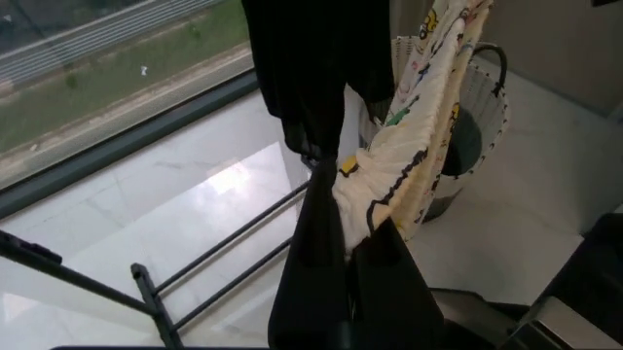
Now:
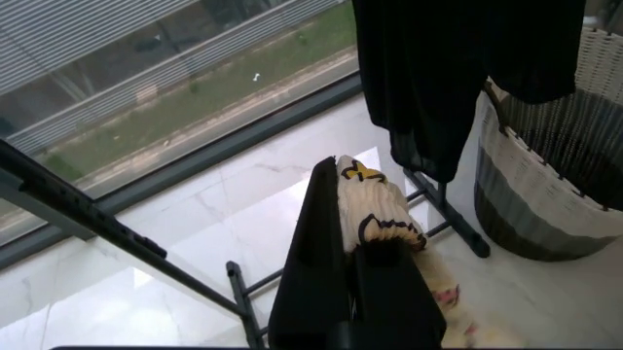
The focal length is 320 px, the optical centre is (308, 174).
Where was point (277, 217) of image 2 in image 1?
[183, 213]
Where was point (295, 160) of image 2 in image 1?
[198, 157]
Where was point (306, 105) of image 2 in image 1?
[204, 100]
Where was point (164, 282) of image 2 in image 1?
[55, 299]
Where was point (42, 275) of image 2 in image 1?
out of view
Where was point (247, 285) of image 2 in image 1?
[156, 285]
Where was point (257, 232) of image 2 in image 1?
[162, 231]
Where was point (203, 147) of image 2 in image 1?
[91, 147]
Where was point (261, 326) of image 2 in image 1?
[174, 321]
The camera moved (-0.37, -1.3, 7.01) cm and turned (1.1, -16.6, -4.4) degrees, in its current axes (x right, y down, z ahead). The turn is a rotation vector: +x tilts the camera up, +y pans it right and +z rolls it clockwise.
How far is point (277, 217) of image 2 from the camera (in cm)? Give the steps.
In image 1: (183, 213)
Lens distortion: small
Corrected for the turn = (183, 213) rotated by (-1.1, 16.6, 4.4) degrees = (279, 211)
Parallax in y = 211 - 217 = -6 px, too small to triangulate
Estimated depth ≈ 116.3 cm
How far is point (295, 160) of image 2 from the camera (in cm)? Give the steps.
In image 1: (198, 157)
Lens distortion: small
Corrected for the turn = (198, 157) rotated by (-1.1, 16.6, 4.4) degrees = (296, 159)
Parallax in x = 296 - 295 = 1 px, too small to triangulate
Estimated depth ≈ 130.6 cm
